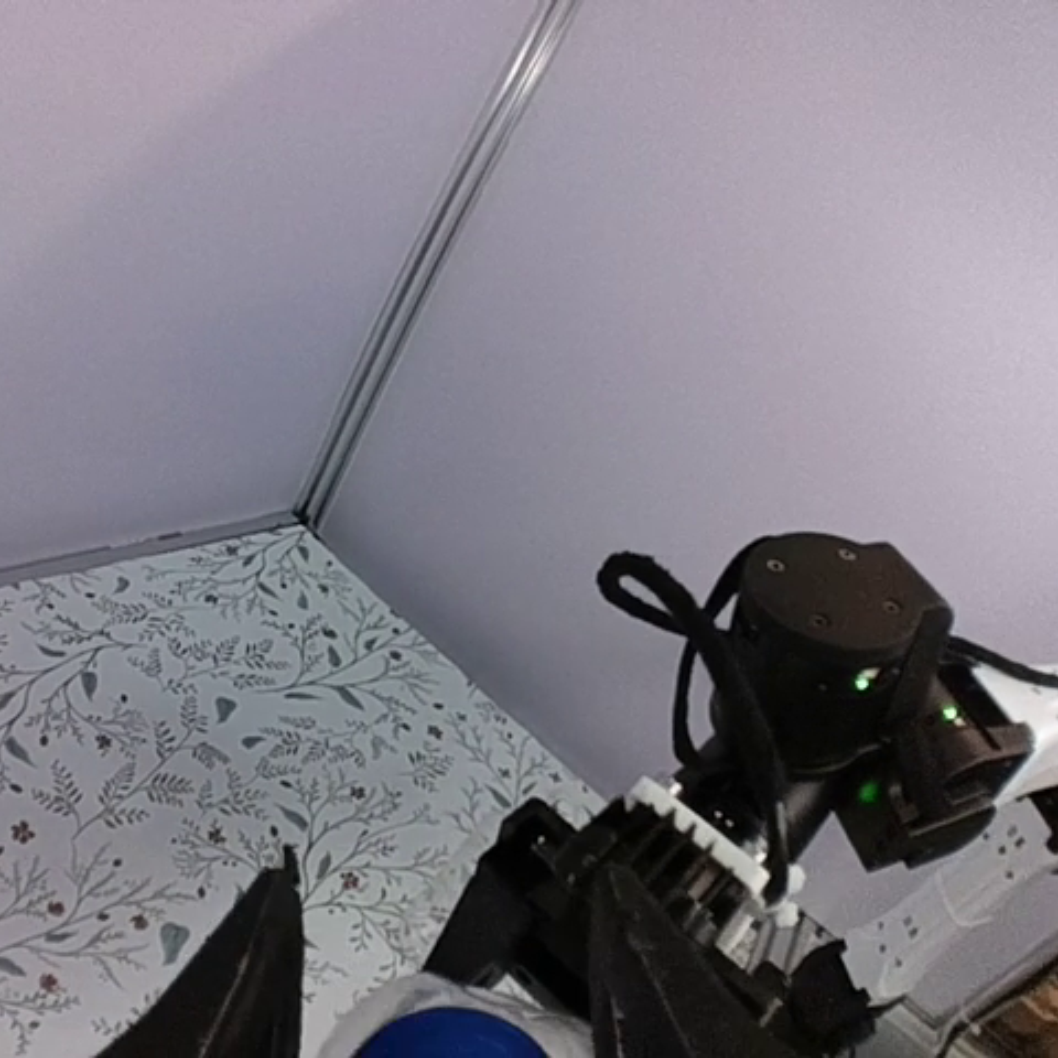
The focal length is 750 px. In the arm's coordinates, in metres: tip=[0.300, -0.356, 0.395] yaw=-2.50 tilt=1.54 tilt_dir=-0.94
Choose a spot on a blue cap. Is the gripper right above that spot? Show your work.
Blue cap: pixel (446, 1030)
Spot straight below the gripper: below the picture
Gap right in the picture ≈ 0.004 m
Gap up in the picture ≈ -0.016 m (as if seen from straight overhead; perspective puts the point's pixel above the landing spot)
Picture right, in the arm's axes = (cos(yaw), sin(yaw)) = (cos(-2.50), sin(-2.50)) = (-0.801, -0.598)
Picture up, in the arm's axes = (-sin(yaw), cos(yaw)) = (0.598, -0.801)
Move = gap right × picture right + gap up × picture up = 0.004 × (-0.801, -0.598) + (-0.016) × (0.598, -0.801) = (-0.013, 0.010) m
Target = tip + move = (0.300, -0.356) + (-0.013, 0.010) = (0.287, -0.346) m
Length of the move = √((-0.013)² + 0.010²) = 0.016 m
Lined up (within 0.02 m)? 0.016 < 0.02, so yes
